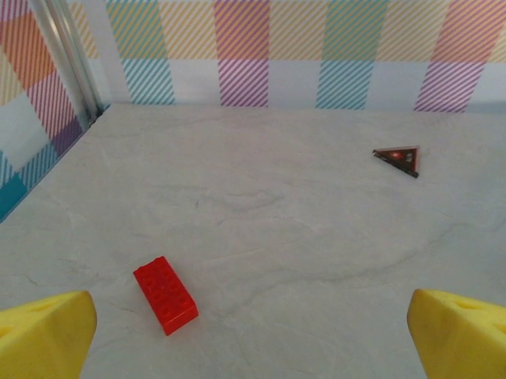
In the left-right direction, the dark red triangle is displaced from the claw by 207 mm to the right.
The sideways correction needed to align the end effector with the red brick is 70 mm to the left.
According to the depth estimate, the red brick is 263 mm from the camera.
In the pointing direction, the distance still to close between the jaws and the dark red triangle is 334 mm.
